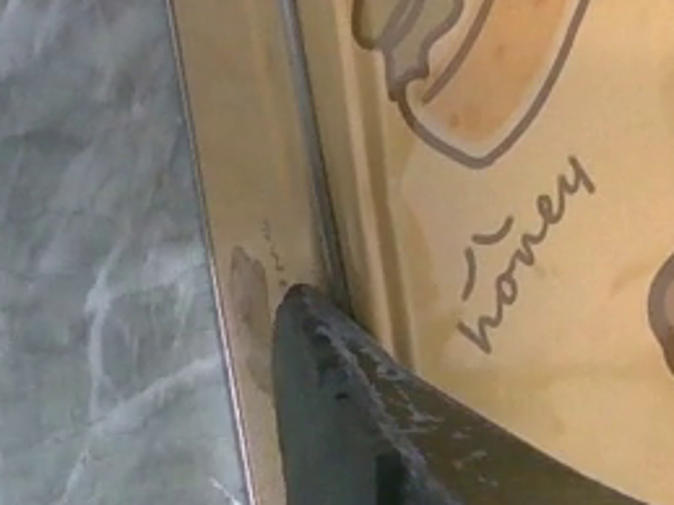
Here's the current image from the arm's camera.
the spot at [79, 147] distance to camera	188 mm
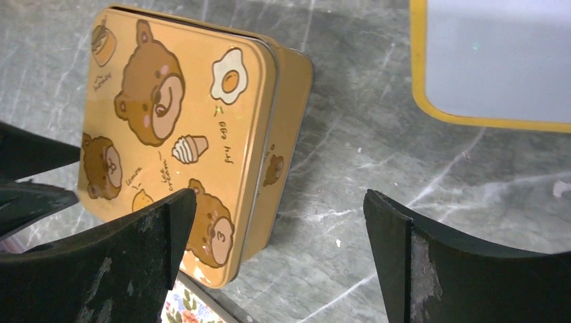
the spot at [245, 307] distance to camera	285 mm
